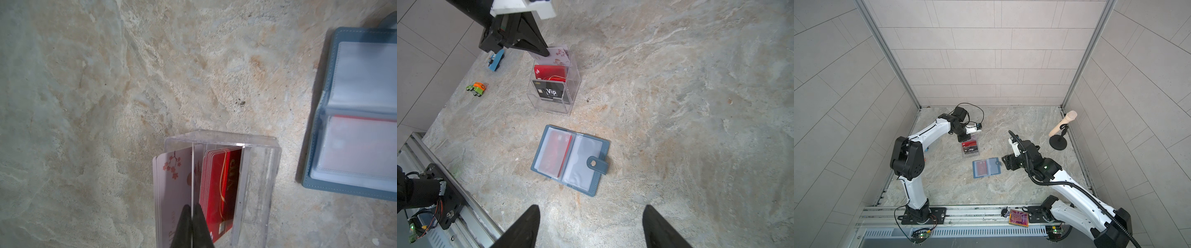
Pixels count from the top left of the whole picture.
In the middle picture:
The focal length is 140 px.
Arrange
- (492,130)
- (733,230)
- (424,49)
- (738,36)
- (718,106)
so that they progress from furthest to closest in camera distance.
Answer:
(424,49) → (492,130) → (738,36) → (718,106) → (733,230)

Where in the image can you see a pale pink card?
[558,56]

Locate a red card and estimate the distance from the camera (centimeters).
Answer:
(556, 153), 29.8 centimeters

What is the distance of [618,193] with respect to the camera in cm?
25.3

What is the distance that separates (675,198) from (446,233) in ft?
1.667

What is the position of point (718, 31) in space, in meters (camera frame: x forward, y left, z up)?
(0.285, -0.265, 0.196)

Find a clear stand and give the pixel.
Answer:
[574,86]

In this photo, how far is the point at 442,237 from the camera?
33.3 centimetres

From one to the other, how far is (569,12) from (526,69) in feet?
0.730

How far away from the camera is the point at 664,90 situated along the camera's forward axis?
283mm

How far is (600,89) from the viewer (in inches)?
12.93

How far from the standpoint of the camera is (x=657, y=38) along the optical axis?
1.056ft

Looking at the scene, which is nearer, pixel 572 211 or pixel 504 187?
pixel 572 211

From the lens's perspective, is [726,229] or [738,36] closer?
[726,229]

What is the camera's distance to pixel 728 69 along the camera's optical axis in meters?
0.258

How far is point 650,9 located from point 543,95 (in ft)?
1.116

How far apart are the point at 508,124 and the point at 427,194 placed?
232mm

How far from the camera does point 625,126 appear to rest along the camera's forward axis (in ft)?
0.935

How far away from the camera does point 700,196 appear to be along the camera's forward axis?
21.7 centimetres

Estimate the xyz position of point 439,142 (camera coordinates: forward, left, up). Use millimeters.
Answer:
(455, 488, -25)
